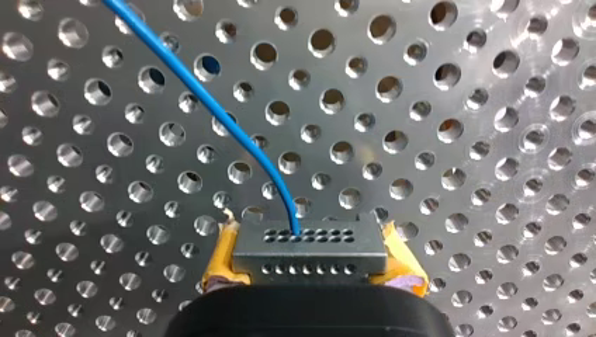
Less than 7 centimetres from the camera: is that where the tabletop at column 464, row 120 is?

No

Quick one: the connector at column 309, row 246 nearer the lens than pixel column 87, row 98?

Yes

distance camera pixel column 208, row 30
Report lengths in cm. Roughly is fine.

Maybe 14 centimetres.

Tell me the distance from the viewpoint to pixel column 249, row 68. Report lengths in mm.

Around 146 millimetres.

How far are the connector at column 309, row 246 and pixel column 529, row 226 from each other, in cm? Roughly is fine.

My estimate is 11 centimetres.

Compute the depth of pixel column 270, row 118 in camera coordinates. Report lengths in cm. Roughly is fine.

Looks like 16 centimetres.

